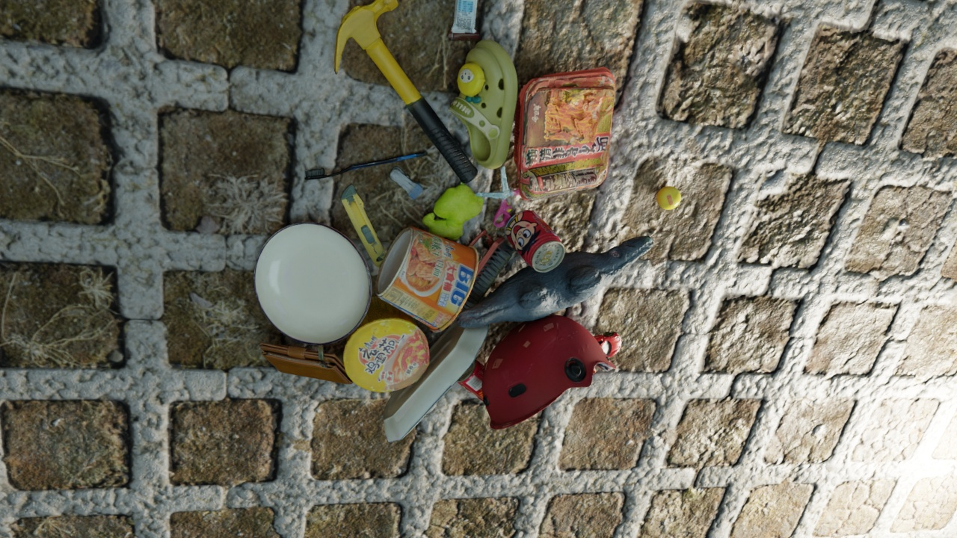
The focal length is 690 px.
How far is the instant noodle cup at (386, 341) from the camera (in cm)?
112.5
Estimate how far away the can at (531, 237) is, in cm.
111.0
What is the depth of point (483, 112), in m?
0.96
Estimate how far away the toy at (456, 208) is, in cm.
109.6
